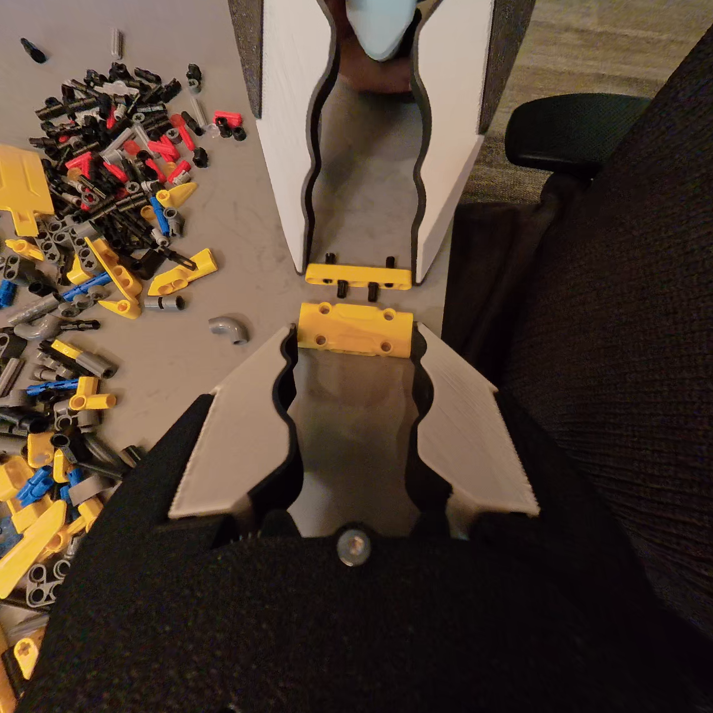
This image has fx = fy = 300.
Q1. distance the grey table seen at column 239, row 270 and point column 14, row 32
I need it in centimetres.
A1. 24.4 cm

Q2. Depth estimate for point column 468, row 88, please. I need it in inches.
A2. 4.3 in

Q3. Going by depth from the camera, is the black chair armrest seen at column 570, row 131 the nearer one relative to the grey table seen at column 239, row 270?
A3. no

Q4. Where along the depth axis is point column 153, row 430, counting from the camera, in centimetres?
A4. 14.4 cm

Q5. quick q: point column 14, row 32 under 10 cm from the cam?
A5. no

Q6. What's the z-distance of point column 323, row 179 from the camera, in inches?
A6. 7.0 in

